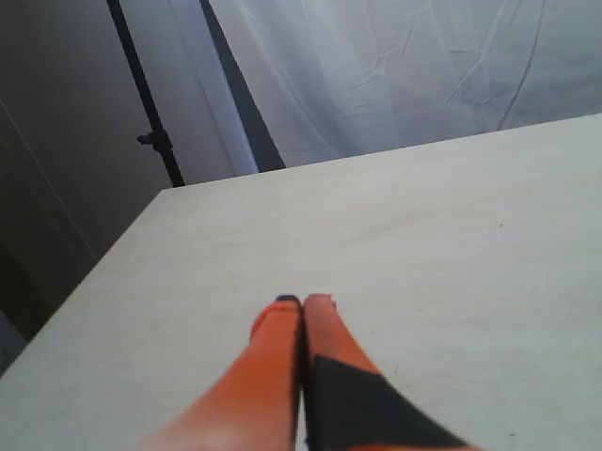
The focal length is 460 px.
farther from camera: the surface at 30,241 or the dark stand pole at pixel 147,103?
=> Probably the surface at 30,241.
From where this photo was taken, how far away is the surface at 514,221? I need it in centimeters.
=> I'd say 47.1 cm.
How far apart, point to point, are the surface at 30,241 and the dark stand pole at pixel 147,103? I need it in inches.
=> 27.8 in
